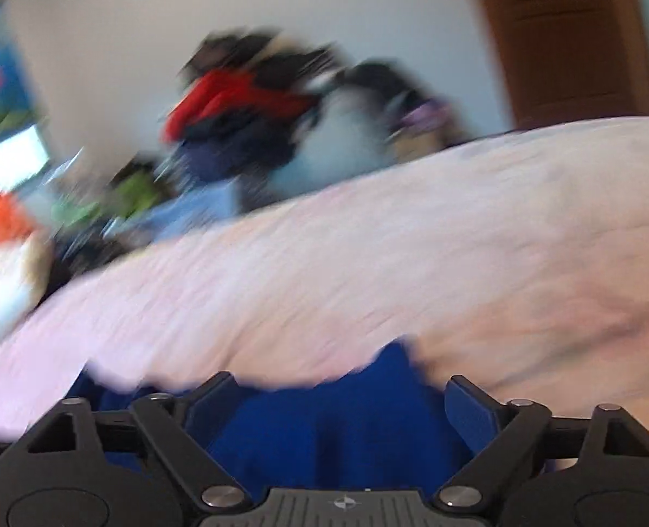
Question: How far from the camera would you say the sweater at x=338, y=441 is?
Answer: 0.18 meters

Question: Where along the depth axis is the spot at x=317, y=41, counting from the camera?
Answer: 1.99 meters

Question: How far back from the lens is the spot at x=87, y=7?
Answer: 2.11 meters

